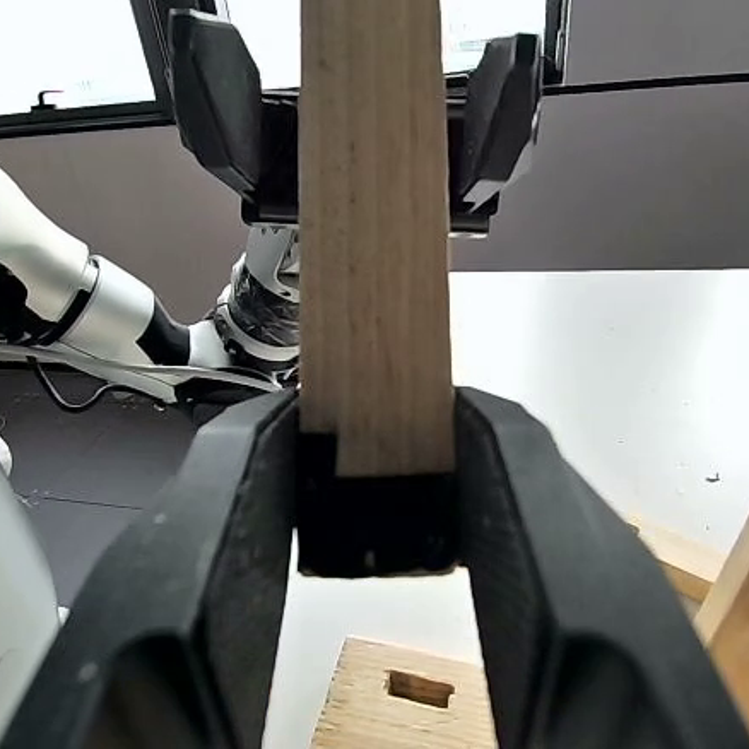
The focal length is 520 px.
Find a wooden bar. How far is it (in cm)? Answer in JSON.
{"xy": [371, 112], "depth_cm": 10.4}
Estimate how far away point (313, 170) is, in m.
0.103
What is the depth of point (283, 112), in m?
0.174
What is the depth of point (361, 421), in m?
0.098
